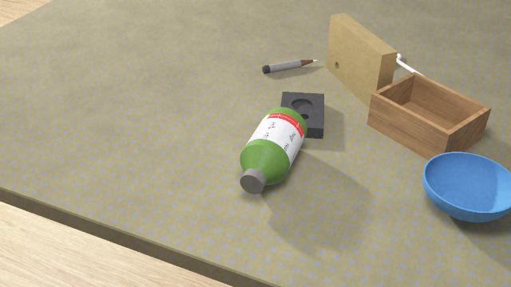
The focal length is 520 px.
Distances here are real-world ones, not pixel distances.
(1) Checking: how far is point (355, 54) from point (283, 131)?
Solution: 23 cm.
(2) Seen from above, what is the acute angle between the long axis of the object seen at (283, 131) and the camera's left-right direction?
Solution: 69°.
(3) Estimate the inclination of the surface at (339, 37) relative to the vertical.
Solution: 0°.
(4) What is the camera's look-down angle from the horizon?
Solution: 37°.
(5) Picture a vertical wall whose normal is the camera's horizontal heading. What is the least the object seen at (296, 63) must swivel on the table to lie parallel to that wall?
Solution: 20°.
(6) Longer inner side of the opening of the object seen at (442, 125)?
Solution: 12 cm.
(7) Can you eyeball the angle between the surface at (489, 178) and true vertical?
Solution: 36°.
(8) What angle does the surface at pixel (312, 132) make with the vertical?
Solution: 0°.
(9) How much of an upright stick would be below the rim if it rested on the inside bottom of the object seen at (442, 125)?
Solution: 5 cm.
